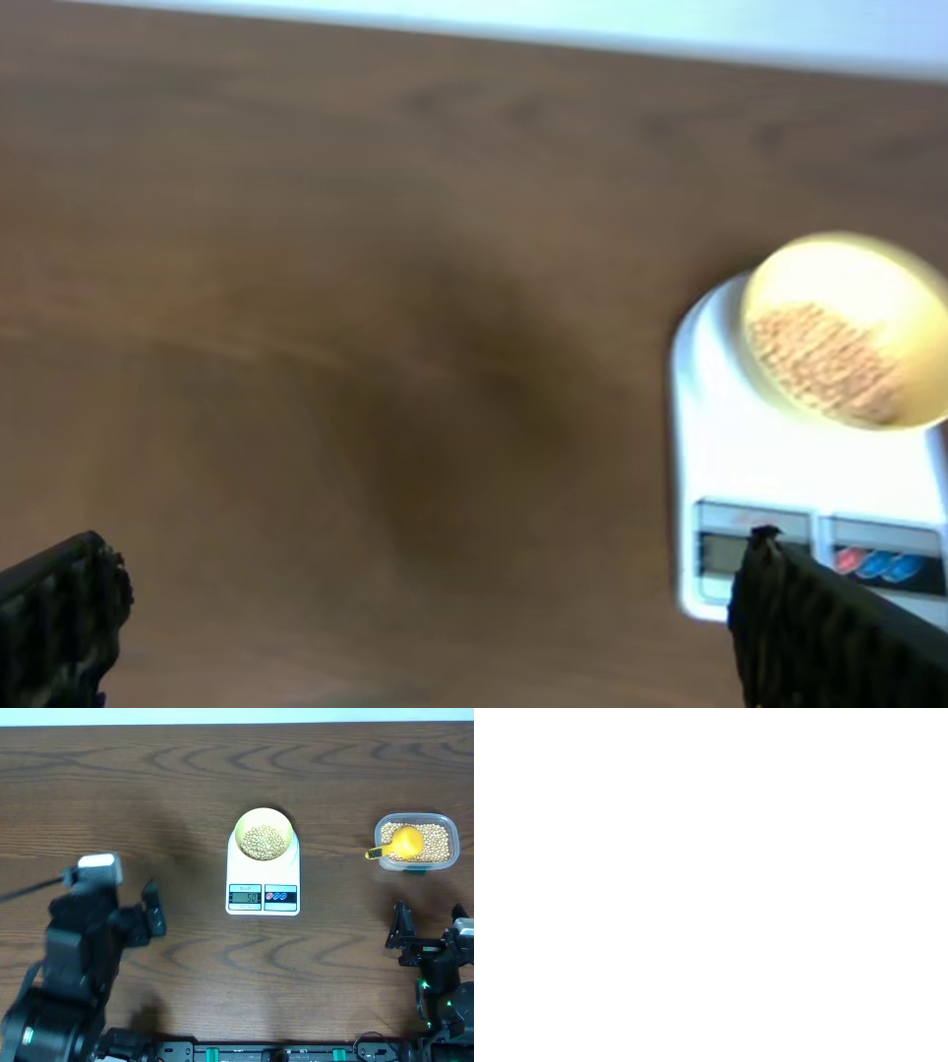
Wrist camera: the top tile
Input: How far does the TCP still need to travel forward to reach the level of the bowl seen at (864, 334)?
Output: around 10.9 inches
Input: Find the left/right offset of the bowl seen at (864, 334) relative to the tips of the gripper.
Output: 10.1 inches to the right
